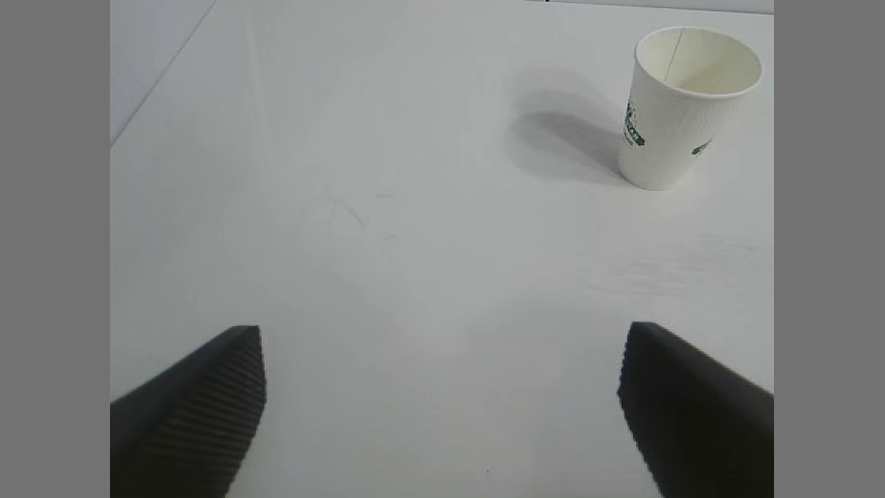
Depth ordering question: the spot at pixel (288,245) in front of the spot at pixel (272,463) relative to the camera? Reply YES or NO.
NO
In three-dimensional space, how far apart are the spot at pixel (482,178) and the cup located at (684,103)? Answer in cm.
17.7 cm
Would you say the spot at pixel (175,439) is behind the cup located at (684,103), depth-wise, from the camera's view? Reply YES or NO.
NO
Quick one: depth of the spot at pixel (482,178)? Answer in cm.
49.3 cm
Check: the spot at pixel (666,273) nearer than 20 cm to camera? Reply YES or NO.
NO
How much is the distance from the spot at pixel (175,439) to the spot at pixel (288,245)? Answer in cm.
37.4 cm
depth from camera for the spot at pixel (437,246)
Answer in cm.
44.7 cm
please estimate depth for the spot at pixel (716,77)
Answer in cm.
44.6 cm
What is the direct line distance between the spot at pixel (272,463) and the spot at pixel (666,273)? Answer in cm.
32.0 cm
